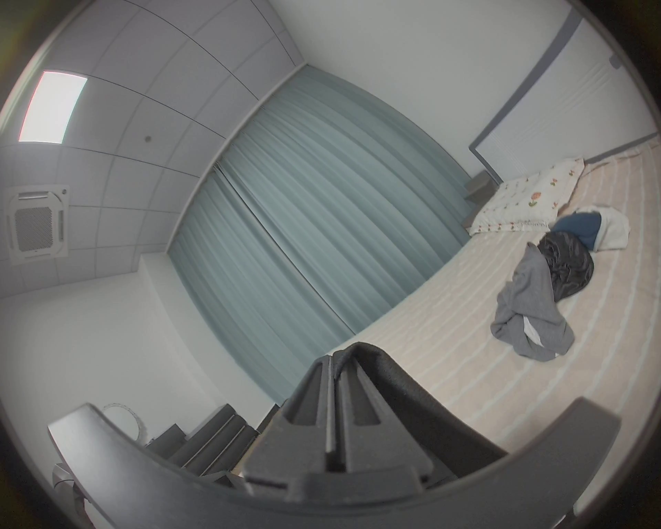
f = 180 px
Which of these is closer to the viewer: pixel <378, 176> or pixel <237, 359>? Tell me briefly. Pixel <378, 176> is the nearer one.
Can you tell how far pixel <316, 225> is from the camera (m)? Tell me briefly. Pixel <316, 225> sits about 1.55 metres away.
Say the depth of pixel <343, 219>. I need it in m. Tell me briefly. 1.48 metres or so.
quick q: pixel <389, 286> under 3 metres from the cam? Yes
